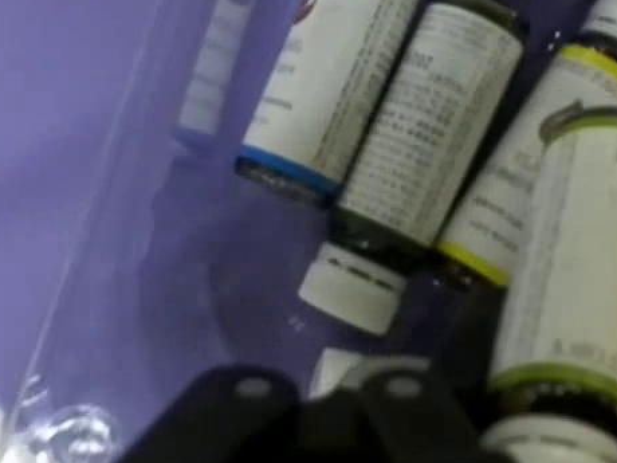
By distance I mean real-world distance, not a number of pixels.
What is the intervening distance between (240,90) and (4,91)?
0.054 meters

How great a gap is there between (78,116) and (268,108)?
0.048 metres

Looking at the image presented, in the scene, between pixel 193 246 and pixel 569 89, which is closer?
pixel 569 89

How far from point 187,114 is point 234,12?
0.027 metres

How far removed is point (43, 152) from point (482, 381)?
0.136 meters

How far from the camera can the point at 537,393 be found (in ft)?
0.419

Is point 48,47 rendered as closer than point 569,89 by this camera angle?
No

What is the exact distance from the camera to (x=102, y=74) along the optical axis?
0.767ft

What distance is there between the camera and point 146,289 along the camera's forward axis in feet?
0.772

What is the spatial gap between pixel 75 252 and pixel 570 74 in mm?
120

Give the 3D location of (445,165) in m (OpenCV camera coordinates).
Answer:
(0.030, -0.014, 0.215)

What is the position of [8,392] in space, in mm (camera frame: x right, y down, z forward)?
(-69, 38, 235)

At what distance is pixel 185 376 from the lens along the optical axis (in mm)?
236

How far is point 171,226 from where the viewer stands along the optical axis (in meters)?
0.235

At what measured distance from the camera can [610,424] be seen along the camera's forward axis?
12.6 centimetres

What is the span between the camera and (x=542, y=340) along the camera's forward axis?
0.132m

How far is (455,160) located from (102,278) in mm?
87

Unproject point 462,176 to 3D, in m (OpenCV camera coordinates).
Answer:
(0.035, -0.012, 0.219)

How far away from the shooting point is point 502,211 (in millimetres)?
211

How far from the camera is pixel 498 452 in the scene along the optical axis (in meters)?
0.099
